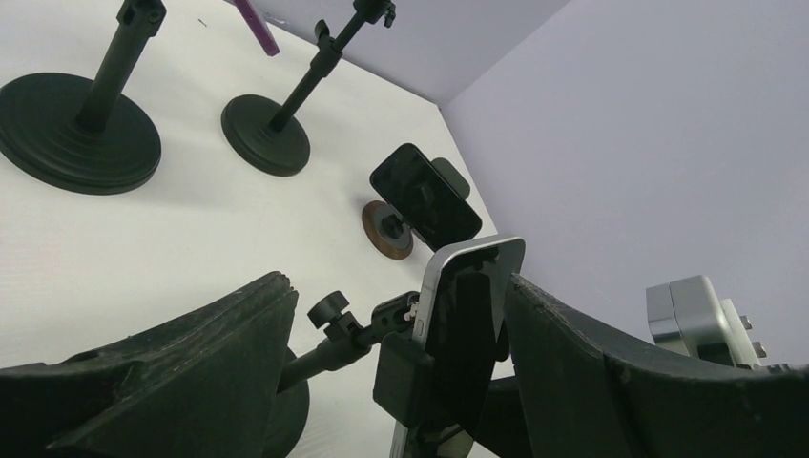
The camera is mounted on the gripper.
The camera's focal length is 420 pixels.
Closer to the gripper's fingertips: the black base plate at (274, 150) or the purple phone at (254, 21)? the purple phone
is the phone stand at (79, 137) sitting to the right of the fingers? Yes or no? no
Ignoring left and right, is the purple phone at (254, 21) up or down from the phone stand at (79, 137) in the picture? up
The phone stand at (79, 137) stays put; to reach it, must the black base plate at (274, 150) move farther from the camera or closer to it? closer
